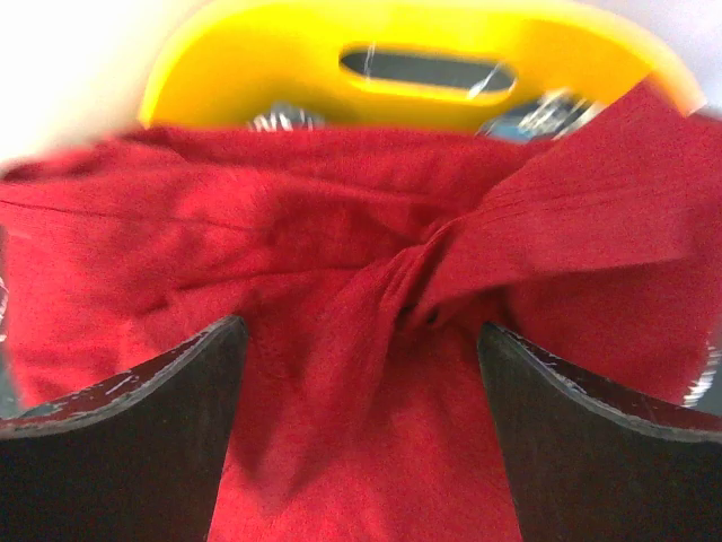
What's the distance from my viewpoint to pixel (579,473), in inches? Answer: 3.2 in
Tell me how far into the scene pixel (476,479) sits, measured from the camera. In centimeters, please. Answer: 14.2 cm
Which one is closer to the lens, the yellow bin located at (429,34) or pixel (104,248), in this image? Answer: pixel (104,248)
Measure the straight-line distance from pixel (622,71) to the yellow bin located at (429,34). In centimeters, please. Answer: 7.5 cm
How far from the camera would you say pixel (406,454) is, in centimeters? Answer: 14.5 cm
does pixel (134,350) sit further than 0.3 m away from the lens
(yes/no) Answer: no
